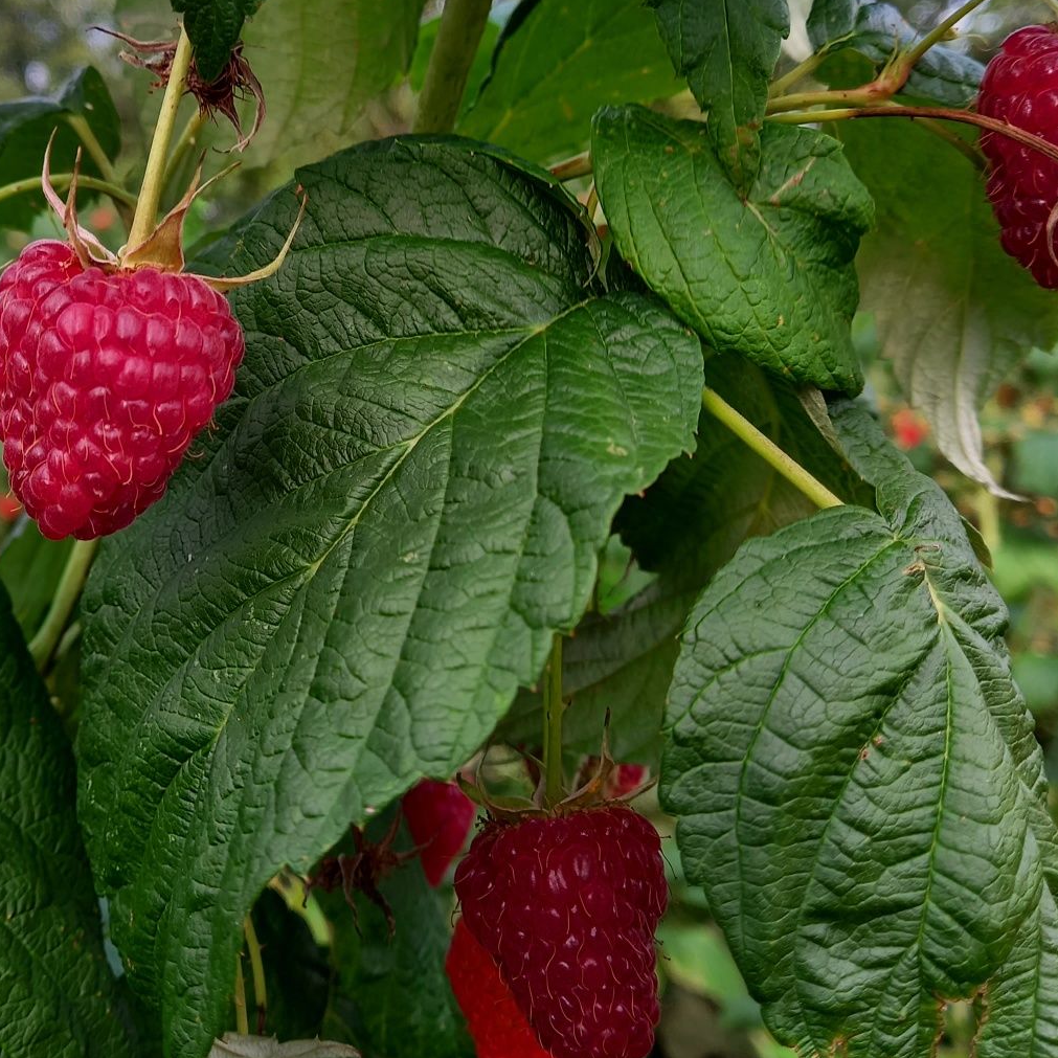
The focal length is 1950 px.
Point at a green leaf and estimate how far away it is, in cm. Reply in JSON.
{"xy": [356, 540], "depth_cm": 15.3}
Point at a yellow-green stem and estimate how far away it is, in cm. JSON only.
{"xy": [161, 144], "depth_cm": 15.6}
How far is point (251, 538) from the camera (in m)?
0.159
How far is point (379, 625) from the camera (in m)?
0.147
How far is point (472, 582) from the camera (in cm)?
14.5
